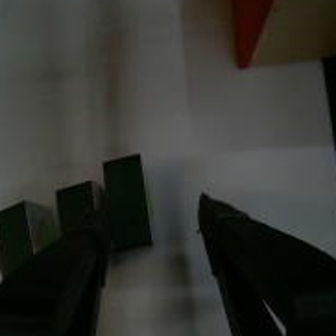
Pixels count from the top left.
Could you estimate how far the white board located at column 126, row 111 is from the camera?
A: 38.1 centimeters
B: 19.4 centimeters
B

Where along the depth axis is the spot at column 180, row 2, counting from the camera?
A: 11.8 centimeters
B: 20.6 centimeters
B

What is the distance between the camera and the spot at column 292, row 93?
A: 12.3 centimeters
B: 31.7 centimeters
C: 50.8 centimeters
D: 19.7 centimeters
D

